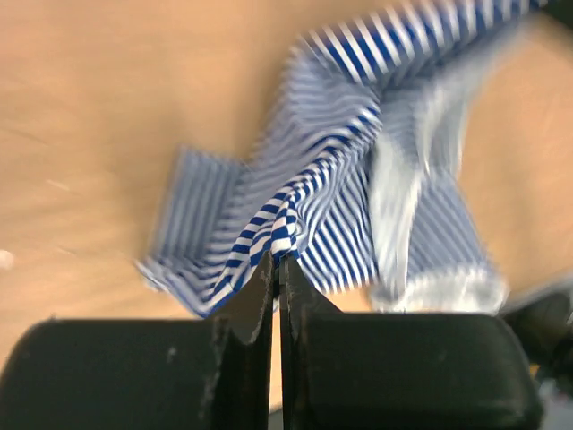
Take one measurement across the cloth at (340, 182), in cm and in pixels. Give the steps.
Real span ≈ 27.2 cm
Edge pixels: (339, 25), (342, 290)
Span in pixels = √((342 - 339)² + (290 - 25)²) = 265 px
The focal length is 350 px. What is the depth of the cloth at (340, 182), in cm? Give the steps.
Depth = focal length · real span / span in pixels = 350 · 27.2 / 265 = 35.9 cm
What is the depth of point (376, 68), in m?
0.313
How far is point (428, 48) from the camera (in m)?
0.292
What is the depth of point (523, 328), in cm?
44.7
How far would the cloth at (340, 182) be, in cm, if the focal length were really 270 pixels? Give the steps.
Depth = focal length · real span / span in pixels = 270 · 27.2 / 265 = 27.7 cm
